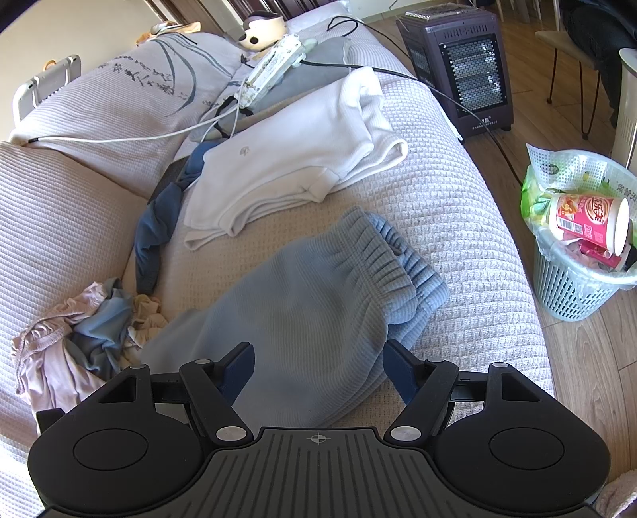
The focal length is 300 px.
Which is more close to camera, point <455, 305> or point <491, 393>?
Point <491, 393> is nearer the lens.
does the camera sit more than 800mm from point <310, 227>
Nope.
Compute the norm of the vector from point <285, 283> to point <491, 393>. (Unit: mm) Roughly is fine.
Estimated: 195mm.
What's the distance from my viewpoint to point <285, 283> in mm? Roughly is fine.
245mm from the camera.
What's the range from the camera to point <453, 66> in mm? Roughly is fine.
About 602mm from the camera.
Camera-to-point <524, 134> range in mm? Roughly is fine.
728mm or so.
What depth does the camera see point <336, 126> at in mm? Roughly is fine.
It's roughly 327mm from the lens.
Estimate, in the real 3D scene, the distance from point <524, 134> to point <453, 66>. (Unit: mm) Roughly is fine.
352mm or so.
